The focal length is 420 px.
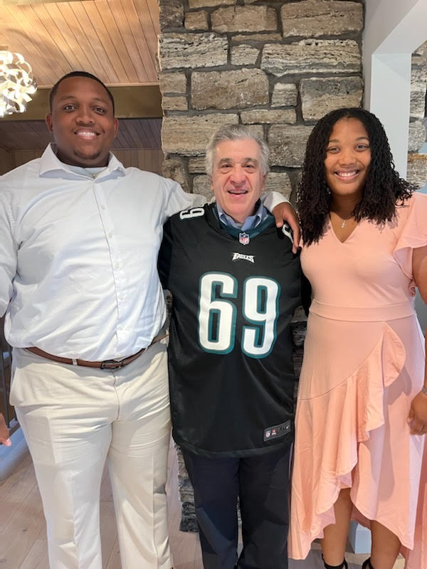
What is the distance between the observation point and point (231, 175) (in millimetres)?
1378

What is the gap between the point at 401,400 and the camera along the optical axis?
4.35 feet

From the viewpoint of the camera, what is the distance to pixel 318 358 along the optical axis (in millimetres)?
1392

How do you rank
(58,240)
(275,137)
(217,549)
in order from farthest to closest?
(275,137)
(217,549)
(58,240)

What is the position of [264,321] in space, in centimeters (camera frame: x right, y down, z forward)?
(16, 12, 135)

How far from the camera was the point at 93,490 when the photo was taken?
1.40 m

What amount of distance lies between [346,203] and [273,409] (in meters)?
0.71

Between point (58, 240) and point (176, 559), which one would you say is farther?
point (176, 559)

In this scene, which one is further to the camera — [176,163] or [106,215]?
[176,163]

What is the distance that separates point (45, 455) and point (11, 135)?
5781 mm

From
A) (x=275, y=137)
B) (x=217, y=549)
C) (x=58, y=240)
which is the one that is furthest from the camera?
(x=275, y=137)

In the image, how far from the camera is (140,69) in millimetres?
4086

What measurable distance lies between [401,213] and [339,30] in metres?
0.98

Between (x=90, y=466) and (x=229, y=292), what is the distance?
28.2 inches

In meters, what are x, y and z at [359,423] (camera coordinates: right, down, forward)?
(0.46, 0.44, 1.33)

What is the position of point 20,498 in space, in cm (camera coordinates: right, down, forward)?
(-104, 116, 230)

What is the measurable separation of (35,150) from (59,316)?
607cm

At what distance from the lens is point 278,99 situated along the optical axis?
71.9 inches

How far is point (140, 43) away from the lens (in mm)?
3486

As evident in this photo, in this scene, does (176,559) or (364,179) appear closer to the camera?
(364,179)

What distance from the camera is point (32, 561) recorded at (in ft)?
6.11

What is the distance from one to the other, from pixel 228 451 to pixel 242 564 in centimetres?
52

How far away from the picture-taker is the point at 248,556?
1531 millimetres
